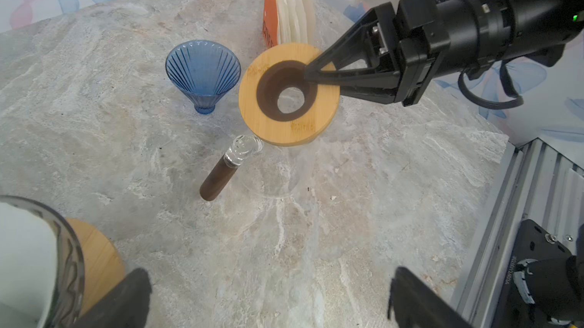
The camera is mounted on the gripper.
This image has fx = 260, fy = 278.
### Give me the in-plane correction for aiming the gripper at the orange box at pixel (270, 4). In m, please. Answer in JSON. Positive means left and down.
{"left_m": -0.004, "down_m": -0.072}

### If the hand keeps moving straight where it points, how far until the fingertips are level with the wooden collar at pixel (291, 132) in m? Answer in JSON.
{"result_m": 0.151}

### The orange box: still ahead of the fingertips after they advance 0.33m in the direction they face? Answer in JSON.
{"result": true}

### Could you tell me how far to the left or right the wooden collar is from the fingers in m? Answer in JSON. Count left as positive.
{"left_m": -0.021}

